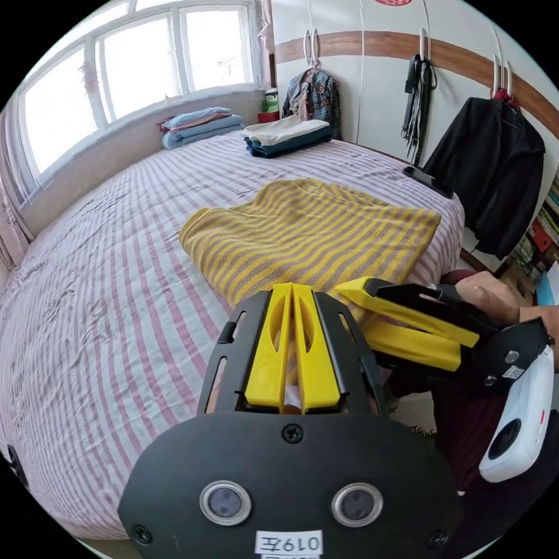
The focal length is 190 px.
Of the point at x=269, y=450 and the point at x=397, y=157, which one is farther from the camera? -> the point at x=397, y=157
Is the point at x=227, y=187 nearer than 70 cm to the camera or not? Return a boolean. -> true
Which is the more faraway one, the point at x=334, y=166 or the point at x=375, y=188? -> the point at x=334, y=166
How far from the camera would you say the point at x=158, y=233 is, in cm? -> ~42.5 cm
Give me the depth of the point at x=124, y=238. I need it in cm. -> ~44.6 cm
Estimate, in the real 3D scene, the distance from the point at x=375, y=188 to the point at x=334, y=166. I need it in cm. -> ~19.3 cm
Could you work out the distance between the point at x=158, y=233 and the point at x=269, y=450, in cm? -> ~52.6 cm
